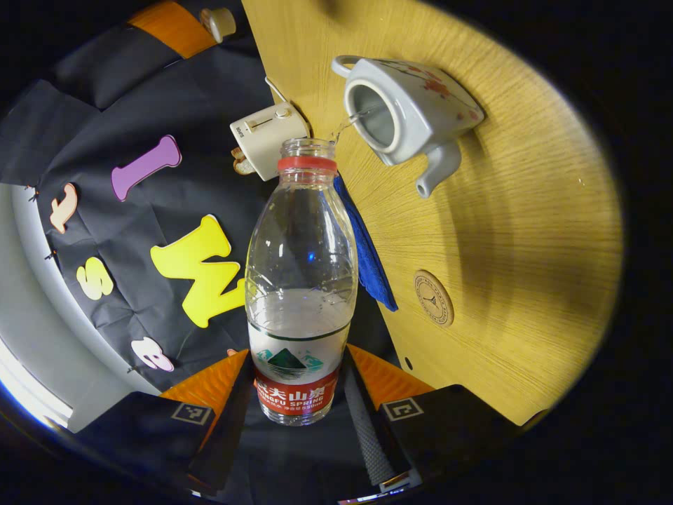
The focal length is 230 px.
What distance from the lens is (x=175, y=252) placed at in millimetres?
542

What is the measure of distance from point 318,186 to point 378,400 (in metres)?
0.113

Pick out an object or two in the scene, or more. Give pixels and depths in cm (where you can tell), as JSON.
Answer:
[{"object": "blue towel", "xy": [367, 259]}, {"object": "coaster", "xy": [433, 299]}, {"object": "water bottle", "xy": [301, 280]}, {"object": "open teapot", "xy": [406, 105], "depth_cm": 7.1}, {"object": "toaster", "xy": [267, 133], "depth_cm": 34.0}, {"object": "teapot lid", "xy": [218, 21]}]

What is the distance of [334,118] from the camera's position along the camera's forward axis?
31.0 cm

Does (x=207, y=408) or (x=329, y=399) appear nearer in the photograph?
(x=207, y=408)

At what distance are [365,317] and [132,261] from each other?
82.4cm

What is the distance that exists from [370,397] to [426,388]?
0.096ft

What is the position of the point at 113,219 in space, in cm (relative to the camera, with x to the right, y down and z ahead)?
(-76.3, -14.0, 48.1)

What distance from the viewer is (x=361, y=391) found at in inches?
3.37

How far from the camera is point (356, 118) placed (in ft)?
0.356

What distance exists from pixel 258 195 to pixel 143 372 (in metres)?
1.162

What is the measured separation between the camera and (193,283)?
0.574 metres

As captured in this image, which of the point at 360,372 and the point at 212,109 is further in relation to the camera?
the point at 212,109

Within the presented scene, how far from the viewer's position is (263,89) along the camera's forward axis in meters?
0.502

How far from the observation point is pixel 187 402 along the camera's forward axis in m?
0.059

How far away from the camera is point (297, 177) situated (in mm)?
97

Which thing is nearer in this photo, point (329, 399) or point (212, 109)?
point (329, 399)

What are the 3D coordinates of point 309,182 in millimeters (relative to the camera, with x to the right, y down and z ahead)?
(-12, -37, 98)
